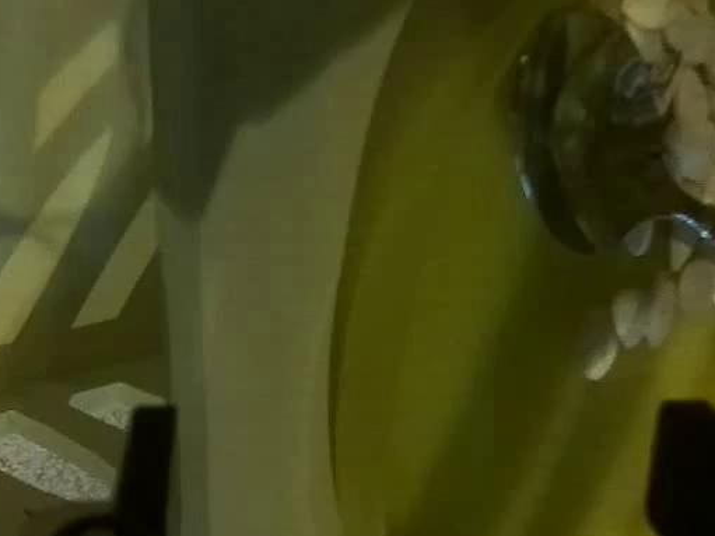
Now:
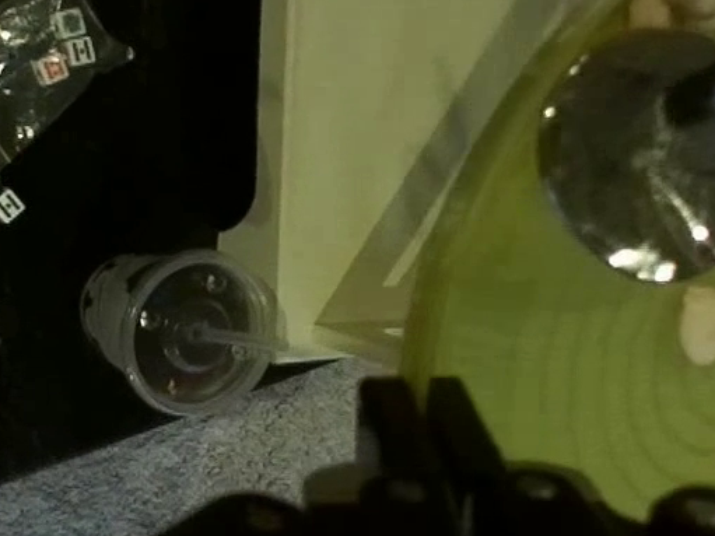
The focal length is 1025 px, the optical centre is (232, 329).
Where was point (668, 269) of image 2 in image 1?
out of view
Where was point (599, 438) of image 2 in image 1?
out of view
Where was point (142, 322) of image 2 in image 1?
out of view
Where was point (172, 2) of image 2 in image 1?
out of view
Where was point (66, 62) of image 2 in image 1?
out of view
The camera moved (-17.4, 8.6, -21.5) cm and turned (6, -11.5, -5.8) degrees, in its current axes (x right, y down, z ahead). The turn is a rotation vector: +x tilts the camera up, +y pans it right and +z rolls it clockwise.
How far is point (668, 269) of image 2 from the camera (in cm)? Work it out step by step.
In image 1: out of view, so can't triangulate
Depth ~ 19.2 cm
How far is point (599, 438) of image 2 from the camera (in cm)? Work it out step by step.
In image 1: out of view, so can't triangulate
Depth ~ 20.8 cm
